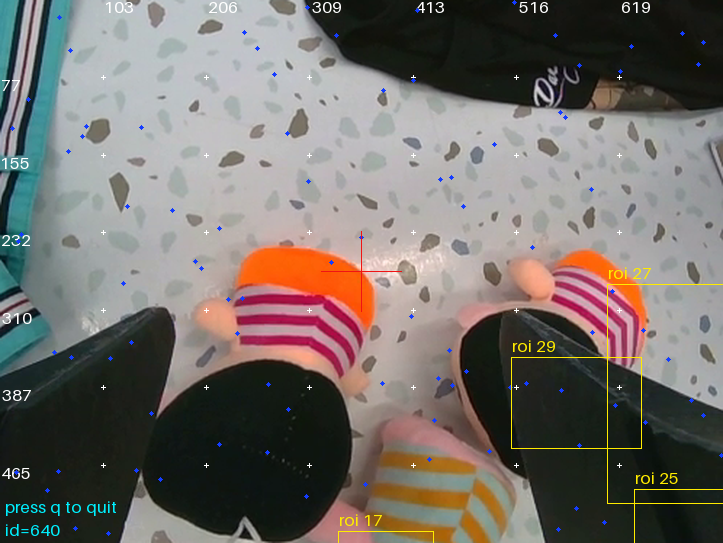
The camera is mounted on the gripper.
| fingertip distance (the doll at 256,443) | 0.16 m |
